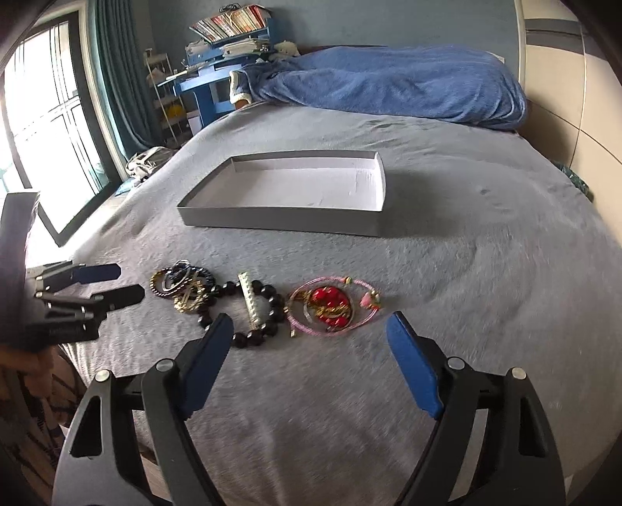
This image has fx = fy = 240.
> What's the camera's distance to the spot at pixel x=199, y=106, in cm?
155.9cm from the camera.
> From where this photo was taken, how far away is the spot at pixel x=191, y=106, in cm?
The camera is 171.7cm from the spot at pixel x=191, y=106.
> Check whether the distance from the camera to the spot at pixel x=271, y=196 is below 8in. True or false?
false
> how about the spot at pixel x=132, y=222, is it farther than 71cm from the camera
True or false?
false
